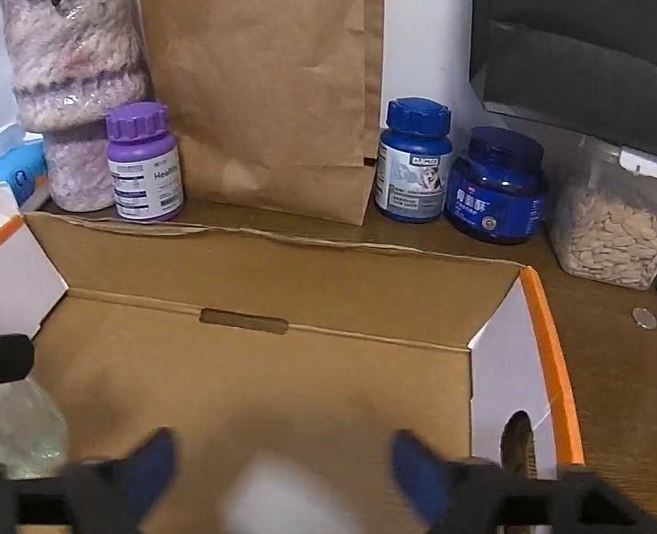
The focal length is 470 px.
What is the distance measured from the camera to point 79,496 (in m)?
0.067

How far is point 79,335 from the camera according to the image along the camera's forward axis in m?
0.279

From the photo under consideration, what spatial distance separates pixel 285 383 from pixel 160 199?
0.718ft

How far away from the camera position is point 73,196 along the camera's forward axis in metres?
0.411

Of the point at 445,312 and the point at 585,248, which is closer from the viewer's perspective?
the point at 445,312

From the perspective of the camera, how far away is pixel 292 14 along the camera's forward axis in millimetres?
322

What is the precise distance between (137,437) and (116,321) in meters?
0.098

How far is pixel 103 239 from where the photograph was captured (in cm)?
28.0

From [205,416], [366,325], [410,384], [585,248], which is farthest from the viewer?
[585,248]

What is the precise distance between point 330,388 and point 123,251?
15.6 centimetres

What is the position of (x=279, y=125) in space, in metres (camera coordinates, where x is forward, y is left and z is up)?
(0.370, 0.038, 0.115)

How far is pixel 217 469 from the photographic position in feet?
0.689

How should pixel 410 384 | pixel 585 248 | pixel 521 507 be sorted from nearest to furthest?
1. pixel 521 507
2. pixel 410 384
3. pixel 585 248

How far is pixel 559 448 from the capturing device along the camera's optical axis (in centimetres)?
15.3

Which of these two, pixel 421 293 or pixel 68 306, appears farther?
pixel 68 306

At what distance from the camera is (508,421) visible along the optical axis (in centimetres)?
20.0

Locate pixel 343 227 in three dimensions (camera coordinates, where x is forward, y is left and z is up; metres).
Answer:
(0.402, -0.013, 0.033)

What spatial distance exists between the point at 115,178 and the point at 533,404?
35.7cm

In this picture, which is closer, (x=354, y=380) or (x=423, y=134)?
(x=354, y=380)

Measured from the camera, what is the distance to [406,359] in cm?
27.3

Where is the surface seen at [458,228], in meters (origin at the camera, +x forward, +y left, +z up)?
(0.408, -0.115, 0.036)

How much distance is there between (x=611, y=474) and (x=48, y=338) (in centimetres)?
36.2

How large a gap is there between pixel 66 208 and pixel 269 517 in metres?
0.375
